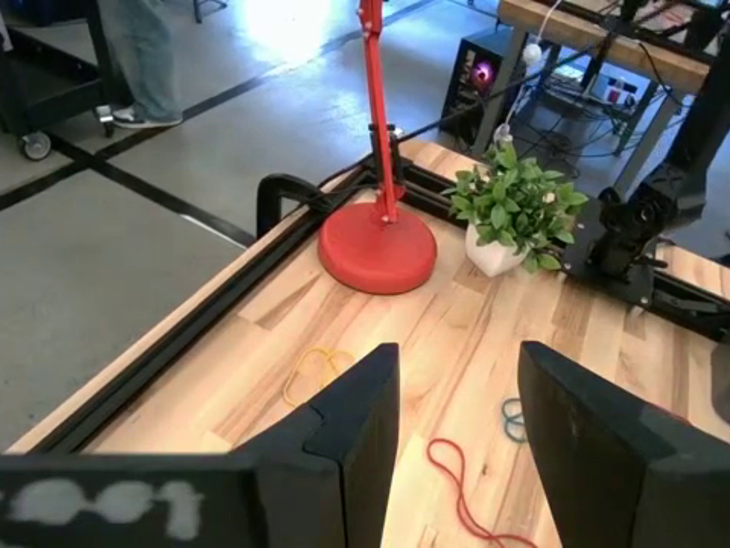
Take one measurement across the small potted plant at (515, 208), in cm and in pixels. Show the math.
Actual size ≈ 14.8 cm
Edge pixels: (481, 268), (539, 166)
Size in the image = √((539 − 481)² + (268 − 166)²) = 117 px
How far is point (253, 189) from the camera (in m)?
2.070
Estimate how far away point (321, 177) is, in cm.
223.9
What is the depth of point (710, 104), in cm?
51.3
